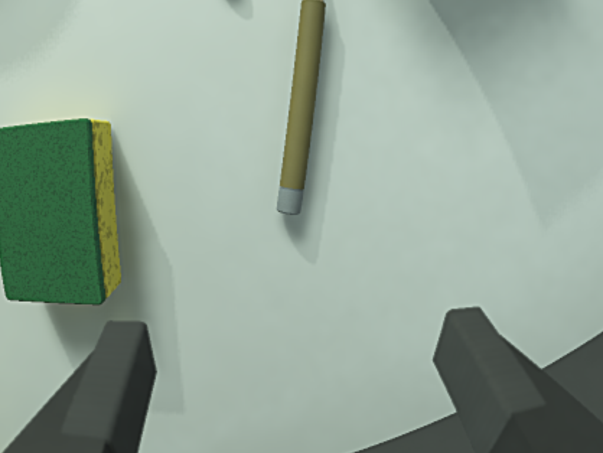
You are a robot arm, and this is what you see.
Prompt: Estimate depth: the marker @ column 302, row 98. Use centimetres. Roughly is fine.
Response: about 21 cm

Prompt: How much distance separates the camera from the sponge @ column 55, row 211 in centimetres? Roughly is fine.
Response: about 18 cm

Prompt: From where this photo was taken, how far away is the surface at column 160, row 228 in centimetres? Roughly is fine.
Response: about 22 cm

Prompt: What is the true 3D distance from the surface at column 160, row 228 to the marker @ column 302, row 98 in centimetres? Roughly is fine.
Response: about 11 cm

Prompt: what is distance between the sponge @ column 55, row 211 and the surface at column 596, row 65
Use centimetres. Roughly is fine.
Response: about 36 cm

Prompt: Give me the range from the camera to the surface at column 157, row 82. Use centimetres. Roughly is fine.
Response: about 21 cm

